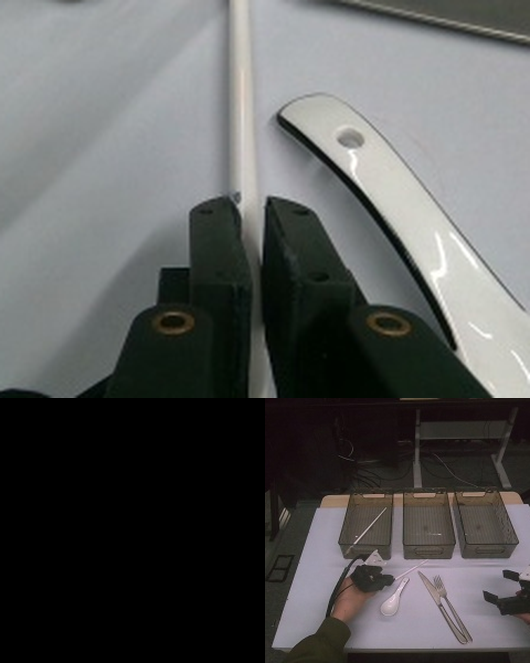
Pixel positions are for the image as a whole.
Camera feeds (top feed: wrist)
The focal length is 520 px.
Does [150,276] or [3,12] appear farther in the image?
[3,12]

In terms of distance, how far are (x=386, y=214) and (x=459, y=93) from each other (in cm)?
5.4

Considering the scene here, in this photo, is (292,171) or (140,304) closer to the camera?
(140,304)

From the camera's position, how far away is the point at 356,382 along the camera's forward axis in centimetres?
6.7

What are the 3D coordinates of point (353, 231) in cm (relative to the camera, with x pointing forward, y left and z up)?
(12.6, -2.1, -0.8)

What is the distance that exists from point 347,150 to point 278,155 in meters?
0.017

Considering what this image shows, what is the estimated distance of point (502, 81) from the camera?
15.6cm

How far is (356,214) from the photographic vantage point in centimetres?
12.8

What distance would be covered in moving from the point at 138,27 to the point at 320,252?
9.2cm

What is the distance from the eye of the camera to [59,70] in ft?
0.428

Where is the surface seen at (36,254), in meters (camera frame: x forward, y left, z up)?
(0.108, 0.050, -0.012)

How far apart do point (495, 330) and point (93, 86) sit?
10.6 cm

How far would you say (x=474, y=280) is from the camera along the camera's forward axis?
9.7 cm

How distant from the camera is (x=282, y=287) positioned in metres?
0.082

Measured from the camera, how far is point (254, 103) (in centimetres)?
13.7

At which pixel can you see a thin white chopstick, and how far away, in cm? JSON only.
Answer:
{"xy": [240, 79], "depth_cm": 13.8}

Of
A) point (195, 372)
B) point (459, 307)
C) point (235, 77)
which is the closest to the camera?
point (195, 372)

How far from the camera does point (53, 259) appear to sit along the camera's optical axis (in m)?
0.109
